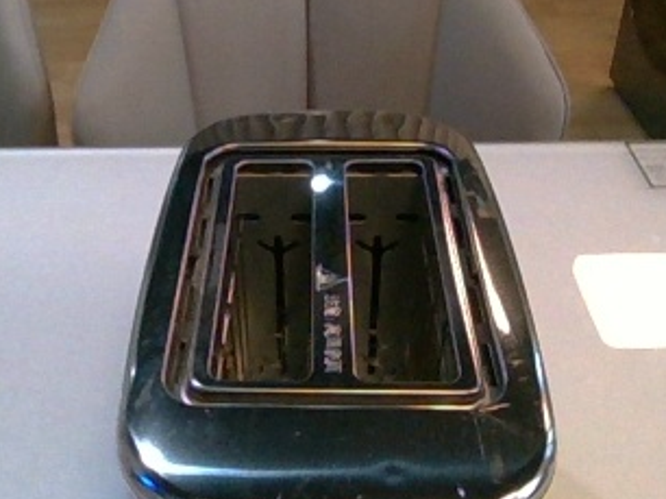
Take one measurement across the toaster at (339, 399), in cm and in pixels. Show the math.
Actual size ≈ 14.4 cm
Endpoints: (122, 399), (547, 399)
Apparent size = 547 − 122 = 425 px
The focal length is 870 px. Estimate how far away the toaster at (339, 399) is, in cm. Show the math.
Distance = focal length × actual size / apparent size = 870 × 14.4 / 425 = 29.5 cm
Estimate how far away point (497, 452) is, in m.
0.271
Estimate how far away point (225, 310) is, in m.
0.338
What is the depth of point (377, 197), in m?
0.424
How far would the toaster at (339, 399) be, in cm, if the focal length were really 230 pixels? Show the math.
Distance = focal length × actual size / apparent size = 230 × 14.4 / 425 = 7.8 cm
